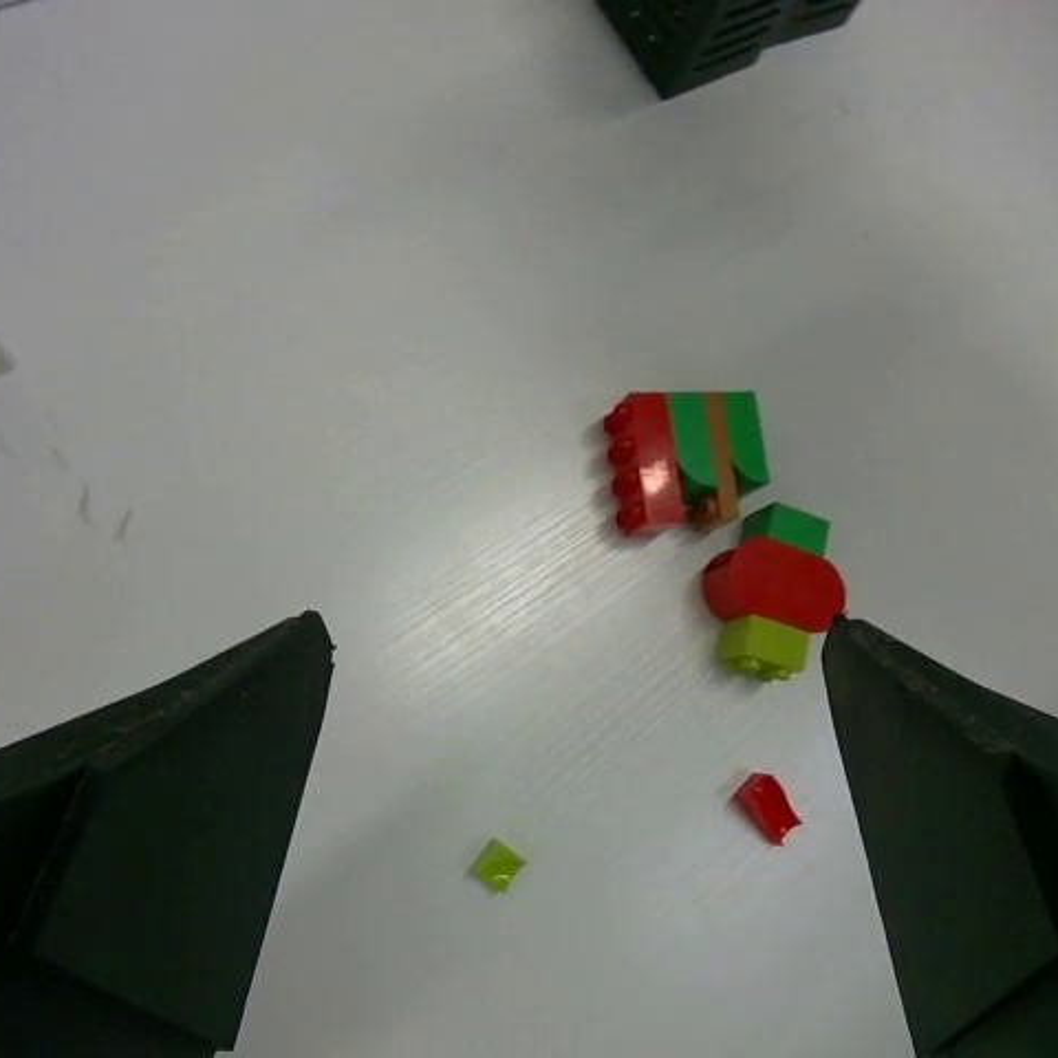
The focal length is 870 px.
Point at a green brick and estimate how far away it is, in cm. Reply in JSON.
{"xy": [783, 523], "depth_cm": 41.6}
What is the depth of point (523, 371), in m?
0.42
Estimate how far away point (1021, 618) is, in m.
0.49
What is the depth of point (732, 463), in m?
0.42
